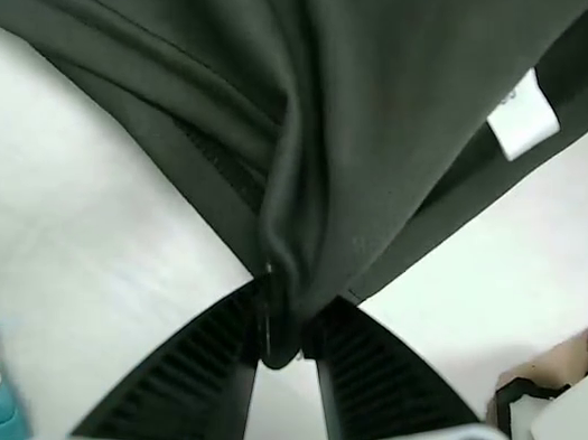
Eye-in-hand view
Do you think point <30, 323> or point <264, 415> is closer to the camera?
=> Going with point <30, 323>.
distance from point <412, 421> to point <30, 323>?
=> 17.2 centimeters
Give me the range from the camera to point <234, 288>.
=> Somewhere near 20.4 centimeters.
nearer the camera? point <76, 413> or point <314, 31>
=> I'd say point <314, 31>.
